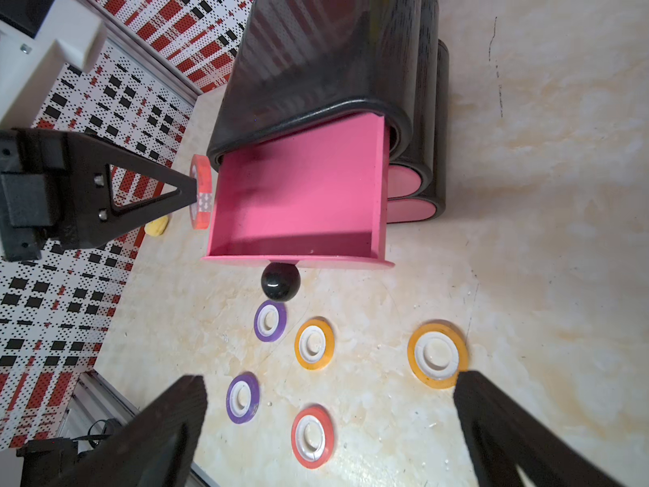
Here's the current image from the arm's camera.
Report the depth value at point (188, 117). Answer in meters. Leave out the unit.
0.83
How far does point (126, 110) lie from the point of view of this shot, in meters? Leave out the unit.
0.71
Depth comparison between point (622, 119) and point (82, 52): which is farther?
point (622, 119)
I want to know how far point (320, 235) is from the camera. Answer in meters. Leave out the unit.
0.23
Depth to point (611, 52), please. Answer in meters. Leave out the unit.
0.27
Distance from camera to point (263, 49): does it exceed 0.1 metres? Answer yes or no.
Yes.
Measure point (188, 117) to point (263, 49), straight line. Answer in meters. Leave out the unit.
0.69
